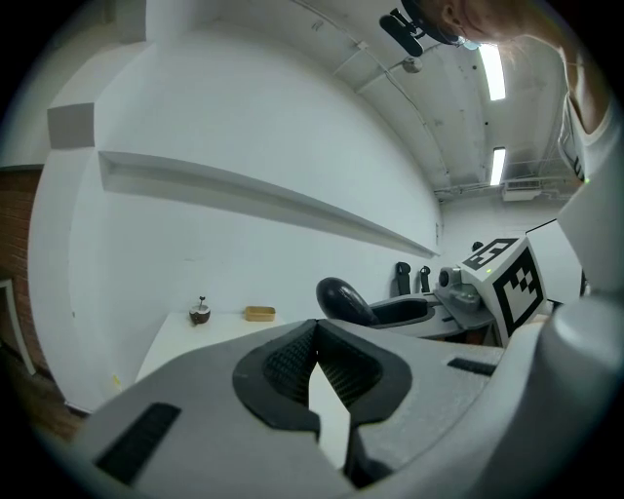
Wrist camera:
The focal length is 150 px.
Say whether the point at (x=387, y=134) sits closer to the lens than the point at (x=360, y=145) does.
no
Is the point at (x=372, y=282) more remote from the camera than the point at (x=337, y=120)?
yes
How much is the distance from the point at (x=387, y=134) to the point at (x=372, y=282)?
approximately 2.00 meters
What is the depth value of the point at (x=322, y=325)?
approximately 0.10 meters
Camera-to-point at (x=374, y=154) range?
approximately 1.37 meters
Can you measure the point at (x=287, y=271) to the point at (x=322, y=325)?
approximately 0.88 meters
